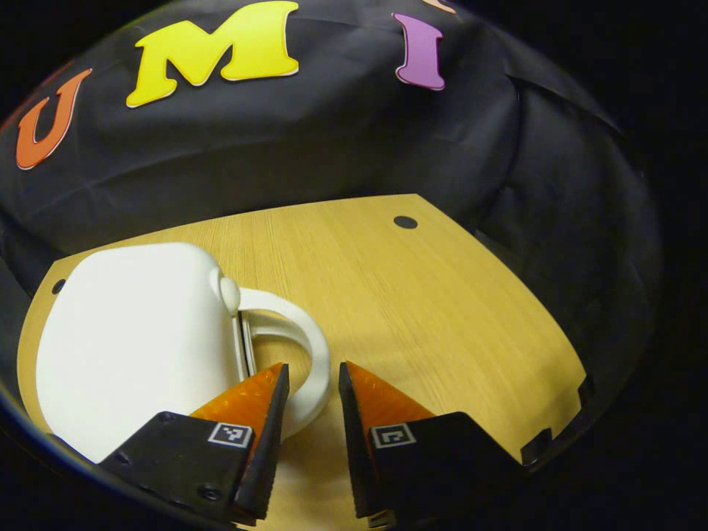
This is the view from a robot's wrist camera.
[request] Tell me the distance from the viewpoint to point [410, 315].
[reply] 0.323m
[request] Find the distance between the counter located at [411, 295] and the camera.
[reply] 0.353m
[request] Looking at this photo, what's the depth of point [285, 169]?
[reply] 0.462m
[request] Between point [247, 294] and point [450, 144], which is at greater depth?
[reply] point [450, 144]
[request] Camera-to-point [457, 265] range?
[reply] 0.423m
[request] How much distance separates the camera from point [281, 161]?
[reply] 0.444m
